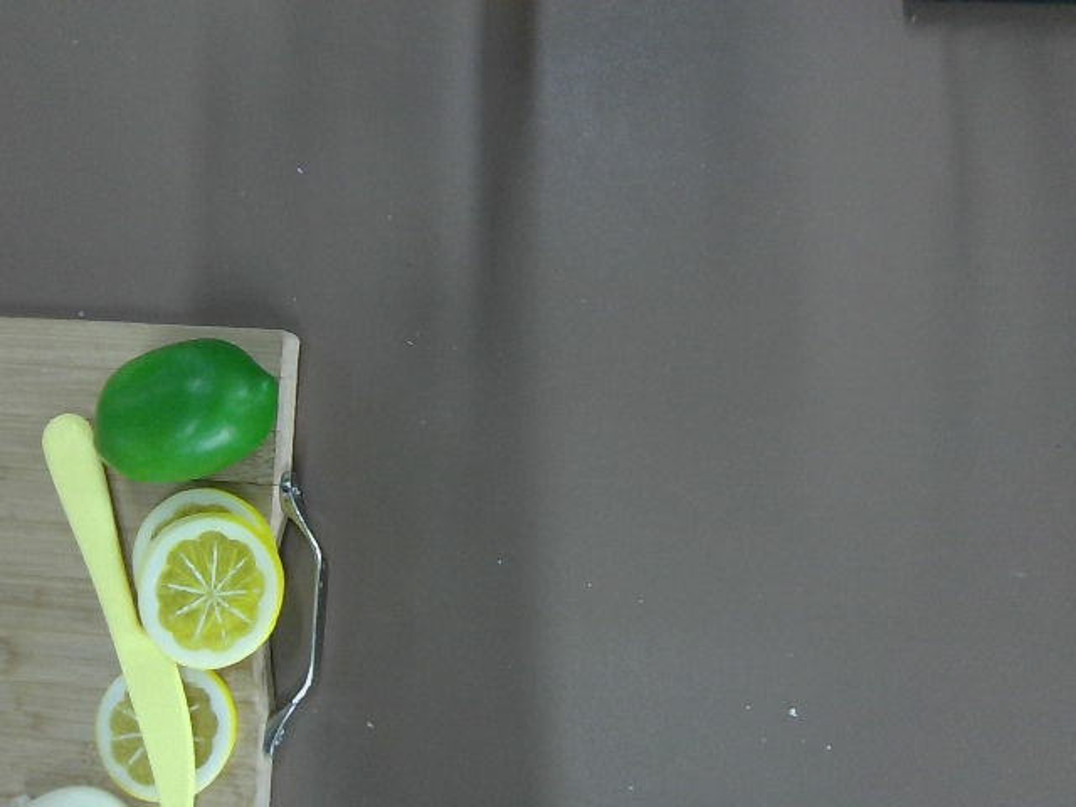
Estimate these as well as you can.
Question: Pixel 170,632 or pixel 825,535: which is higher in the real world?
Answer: Pixel 170,632.

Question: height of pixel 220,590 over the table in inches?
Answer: Approximately 1.3 in.

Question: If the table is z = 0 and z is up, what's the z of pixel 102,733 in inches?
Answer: Approximately 0.8 in.

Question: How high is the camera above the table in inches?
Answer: Approximately 13.1 in.

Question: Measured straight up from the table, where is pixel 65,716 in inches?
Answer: Approximately 0.7 in.

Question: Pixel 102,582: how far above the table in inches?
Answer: Approximately 1.0 in.

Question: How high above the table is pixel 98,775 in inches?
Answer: Approximately 0.6 in.

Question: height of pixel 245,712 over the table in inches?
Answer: Approximately 0.6 in.

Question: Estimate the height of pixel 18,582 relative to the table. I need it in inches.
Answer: Approximately 0.7 in.

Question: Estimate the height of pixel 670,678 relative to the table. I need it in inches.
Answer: Approximately 0.0 in.

